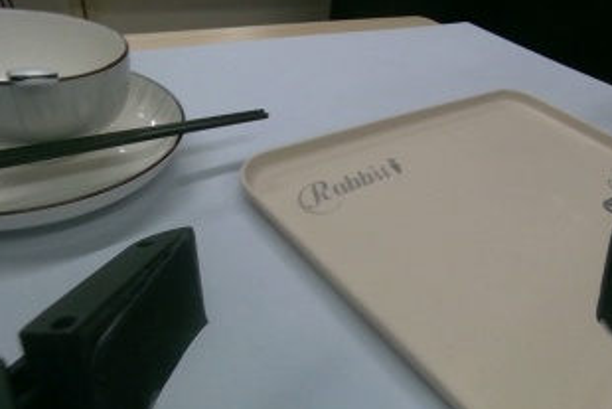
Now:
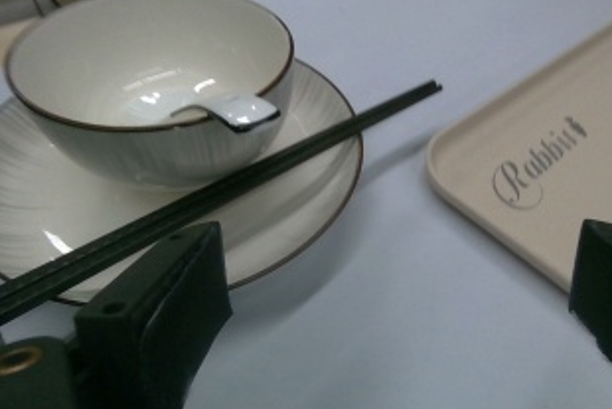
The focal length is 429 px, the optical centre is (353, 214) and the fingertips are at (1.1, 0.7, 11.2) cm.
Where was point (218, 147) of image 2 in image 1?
[28, 111]
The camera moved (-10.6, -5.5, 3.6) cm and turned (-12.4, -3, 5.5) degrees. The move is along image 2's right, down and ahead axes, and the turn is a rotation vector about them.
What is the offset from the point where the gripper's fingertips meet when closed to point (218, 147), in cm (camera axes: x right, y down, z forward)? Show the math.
Match in image 1: (28, 111)
Lens distortion: small
Without the rotation = (28, 111) rotated by (12.4, 3, -5.5) degrees = (28, 45)
Shift in x = 28 − 218 = -190 px
Pixels from centre = 28 − 353 = -325 px
Depth = (focal length × move right − pixels from centre × move ahead) ÷ shift = (429 × (-10.6) − (-325) × 3.6) ÷ (-190) = (-4547.4 − (-1170)) ÷ (-190) = -3377.4 ÷ (-190) = 17.8 cm
Right of the camera = (x − centre x) × depth ÷ focal length = (218 − 353) × 17.8 ÷ 429 = -5.6 cm
Down from the camera = (y − centre y) × depth ÷ focal length = (147 − 214) × 17.8 ÷ 429 = -2.8 cm
From the fingertips = (right, down, depth) − fingertips = (-5.6, -2.8, 17.8) − (1.1, 0.7, 11.2) = (-6.7, -3.5, 6.6) cm
Between the fingers? no
